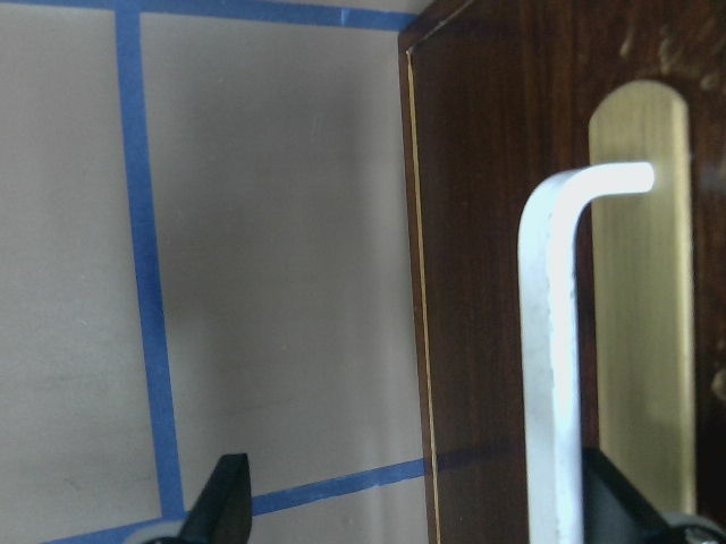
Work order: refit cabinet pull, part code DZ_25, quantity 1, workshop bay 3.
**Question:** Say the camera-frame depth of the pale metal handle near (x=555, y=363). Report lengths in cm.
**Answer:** approximately 12.5 cm

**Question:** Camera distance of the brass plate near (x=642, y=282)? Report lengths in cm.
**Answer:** approximately 13.3 cm

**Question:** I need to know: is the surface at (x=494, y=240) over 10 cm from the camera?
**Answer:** yes

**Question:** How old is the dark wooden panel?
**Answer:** I can't tell its age from the photo.

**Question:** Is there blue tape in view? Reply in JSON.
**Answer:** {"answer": "yes"}

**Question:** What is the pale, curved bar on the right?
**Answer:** It looks like a handle.

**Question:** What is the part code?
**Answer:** The part code is DZ_25.

